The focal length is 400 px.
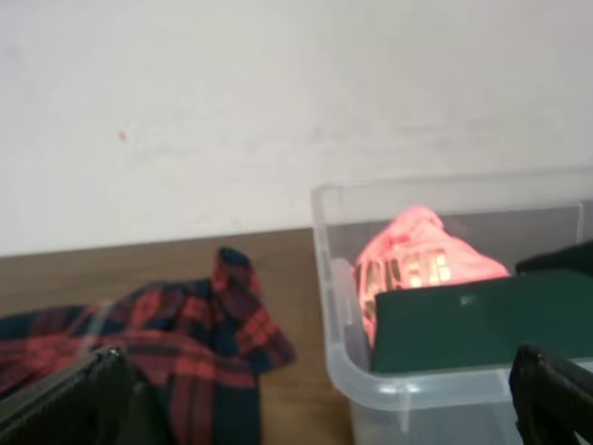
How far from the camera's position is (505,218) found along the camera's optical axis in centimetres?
42.3

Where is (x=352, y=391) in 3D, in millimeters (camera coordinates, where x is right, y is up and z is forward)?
(25, -75, 178)

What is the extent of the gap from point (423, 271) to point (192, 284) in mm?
226

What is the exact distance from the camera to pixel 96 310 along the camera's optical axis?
0.398m

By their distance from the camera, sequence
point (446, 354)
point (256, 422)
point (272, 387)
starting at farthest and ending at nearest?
point (272, 387)
point (256, 422)
point (446, 354)

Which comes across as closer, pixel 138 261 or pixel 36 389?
pixel 36 389

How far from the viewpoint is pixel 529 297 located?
0.287 metres

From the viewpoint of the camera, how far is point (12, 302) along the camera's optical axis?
20.26 inches

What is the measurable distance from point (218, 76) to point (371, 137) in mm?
239

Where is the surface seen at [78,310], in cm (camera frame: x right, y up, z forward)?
(-21.7, -8.8, 40.6)

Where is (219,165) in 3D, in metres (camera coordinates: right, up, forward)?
(-0.116, 0.087, 0.611)

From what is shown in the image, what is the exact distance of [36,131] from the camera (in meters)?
0.581

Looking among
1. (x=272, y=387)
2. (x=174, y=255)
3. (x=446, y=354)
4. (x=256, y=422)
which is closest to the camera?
(x=446, y=354)

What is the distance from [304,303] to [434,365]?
221mm

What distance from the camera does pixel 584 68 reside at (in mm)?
582

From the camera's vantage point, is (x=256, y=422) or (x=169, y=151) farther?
(x=169, y=151)

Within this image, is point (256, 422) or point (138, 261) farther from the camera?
point (138, 261)

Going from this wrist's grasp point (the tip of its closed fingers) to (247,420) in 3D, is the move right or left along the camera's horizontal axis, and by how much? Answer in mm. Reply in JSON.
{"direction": "left", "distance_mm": 39}

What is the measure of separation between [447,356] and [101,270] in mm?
488

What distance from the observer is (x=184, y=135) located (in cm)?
59.3

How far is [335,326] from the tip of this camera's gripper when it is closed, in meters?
0.112

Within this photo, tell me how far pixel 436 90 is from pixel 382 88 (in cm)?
8.2

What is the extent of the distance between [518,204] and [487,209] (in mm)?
34

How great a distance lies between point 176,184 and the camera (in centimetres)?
61.8

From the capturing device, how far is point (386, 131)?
0.603 metres

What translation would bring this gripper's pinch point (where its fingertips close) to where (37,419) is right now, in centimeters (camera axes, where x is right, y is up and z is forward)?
(-4.8, 0.0, -2.5)

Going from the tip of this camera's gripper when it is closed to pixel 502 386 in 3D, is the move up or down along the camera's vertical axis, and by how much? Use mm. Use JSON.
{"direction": "down", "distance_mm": 39}
